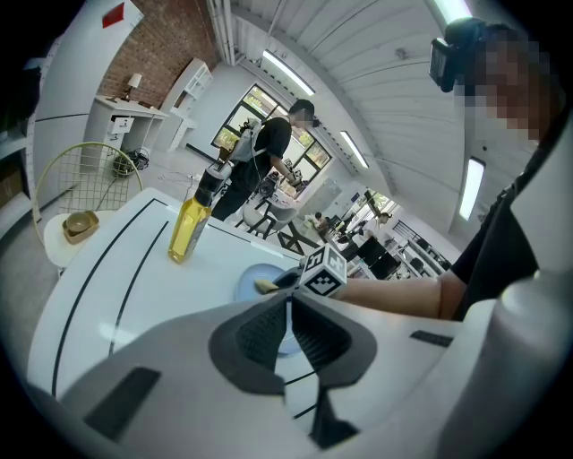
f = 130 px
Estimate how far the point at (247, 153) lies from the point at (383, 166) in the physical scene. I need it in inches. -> roughly 132.9 in
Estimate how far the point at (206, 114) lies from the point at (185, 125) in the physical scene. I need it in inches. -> roughly 37.3 in
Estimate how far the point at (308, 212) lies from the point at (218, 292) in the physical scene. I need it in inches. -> roughly 173.0 in
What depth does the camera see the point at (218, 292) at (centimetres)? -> roughly 26.5 cm
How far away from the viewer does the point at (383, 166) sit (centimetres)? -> roughly 275.5 cm
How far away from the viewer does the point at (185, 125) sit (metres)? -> roughly 1.977 m
